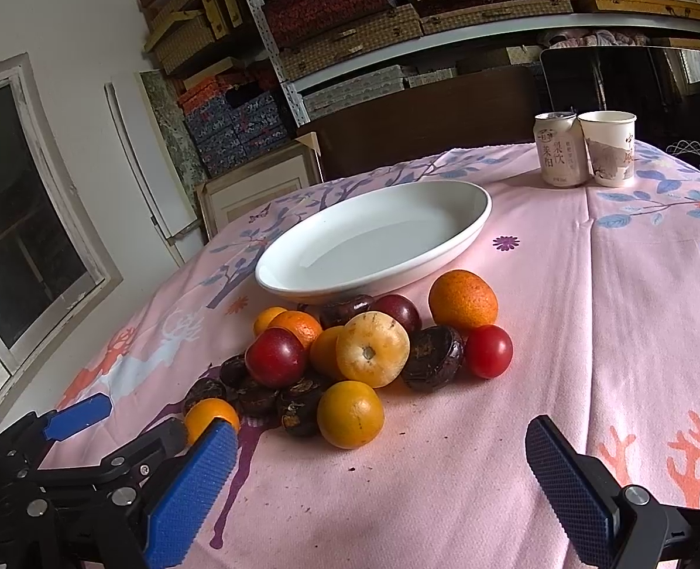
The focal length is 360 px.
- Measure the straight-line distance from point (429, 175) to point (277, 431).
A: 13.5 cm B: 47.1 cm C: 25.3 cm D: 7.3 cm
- B
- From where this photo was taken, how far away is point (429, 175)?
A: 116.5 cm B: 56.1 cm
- B
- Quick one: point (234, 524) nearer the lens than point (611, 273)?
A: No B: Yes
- B
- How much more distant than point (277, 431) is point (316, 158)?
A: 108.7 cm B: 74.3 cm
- A
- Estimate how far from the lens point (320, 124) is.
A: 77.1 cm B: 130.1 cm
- B
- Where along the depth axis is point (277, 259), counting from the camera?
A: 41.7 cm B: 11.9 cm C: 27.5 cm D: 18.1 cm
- A
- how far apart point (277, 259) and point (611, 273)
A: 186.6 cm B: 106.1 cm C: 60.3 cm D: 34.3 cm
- D
